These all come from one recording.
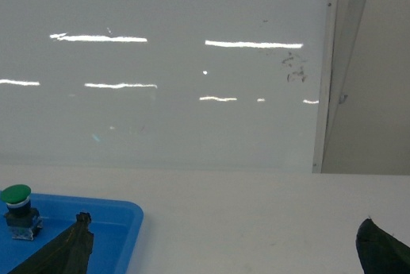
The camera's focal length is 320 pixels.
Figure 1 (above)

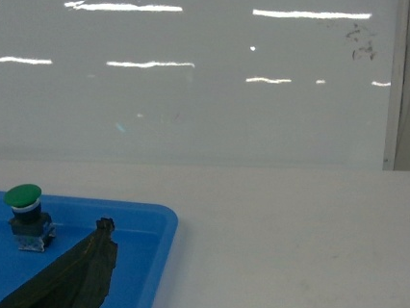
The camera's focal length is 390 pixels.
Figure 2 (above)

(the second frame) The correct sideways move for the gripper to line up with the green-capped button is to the left.
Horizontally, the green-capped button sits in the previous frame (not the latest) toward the left.
